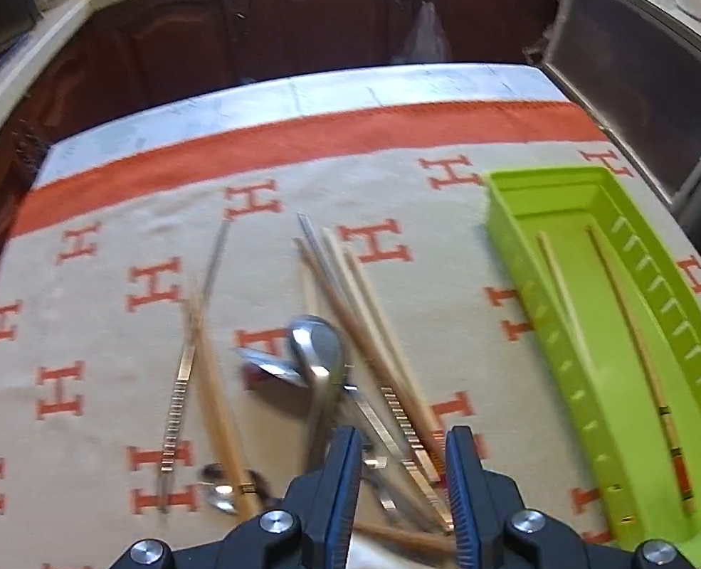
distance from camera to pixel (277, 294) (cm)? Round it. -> 31 cm
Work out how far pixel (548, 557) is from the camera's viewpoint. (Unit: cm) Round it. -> 6 cm
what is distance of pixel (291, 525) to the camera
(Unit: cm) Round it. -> 8 cm
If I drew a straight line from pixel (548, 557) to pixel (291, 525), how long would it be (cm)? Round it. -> 5 cm
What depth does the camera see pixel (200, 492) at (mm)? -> 230 mm
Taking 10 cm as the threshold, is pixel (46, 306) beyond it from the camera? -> Yes
